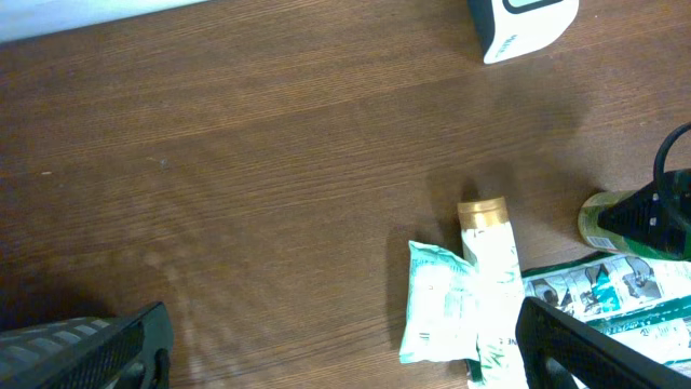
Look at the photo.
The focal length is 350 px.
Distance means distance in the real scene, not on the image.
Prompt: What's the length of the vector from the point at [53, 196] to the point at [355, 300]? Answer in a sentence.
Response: Measured point to point, the point at [53, 196] and the point at [355, 300] are 14.1 inches apart.

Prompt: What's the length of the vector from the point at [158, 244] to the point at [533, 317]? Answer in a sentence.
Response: Measured point to point, the point at [158, 244] and the point at [533, 317] are 15.5 inches apart.

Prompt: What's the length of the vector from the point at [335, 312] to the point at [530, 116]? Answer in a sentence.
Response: Measured point to point, the point at [335, 312] and the point at [530, 116] are 12.5 inches apart.

